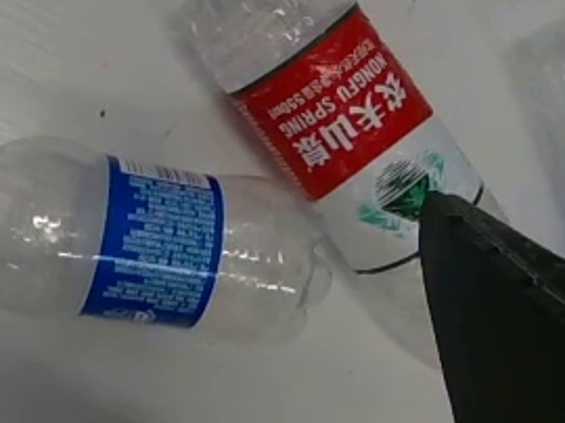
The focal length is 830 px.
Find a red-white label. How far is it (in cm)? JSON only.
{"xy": [340, 103], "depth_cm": 29.5}
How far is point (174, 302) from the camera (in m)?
0.27
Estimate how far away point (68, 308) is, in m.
0.27
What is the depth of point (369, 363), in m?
0.35
